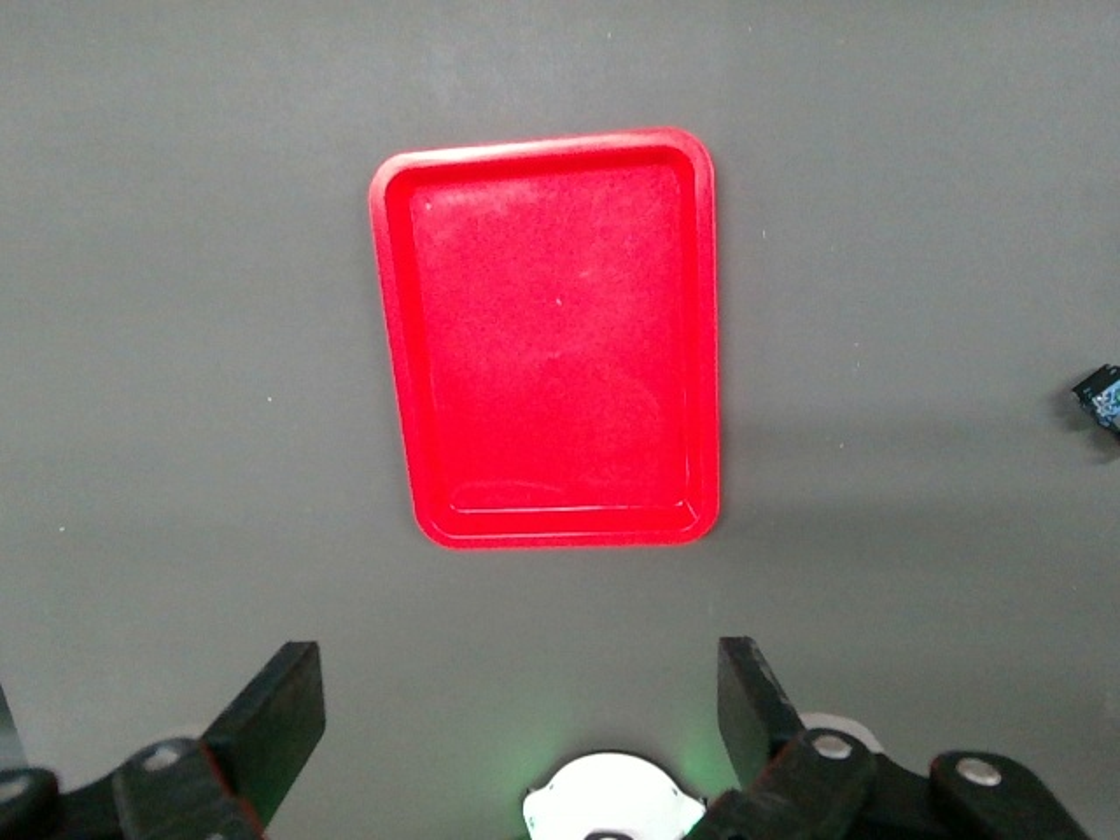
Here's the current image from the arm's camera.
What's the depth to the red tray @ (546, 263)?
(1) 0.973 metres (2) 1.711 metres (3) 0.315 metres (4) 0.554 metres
4
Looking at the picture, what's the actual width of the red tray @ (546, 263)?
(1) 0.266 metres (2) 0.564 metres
1
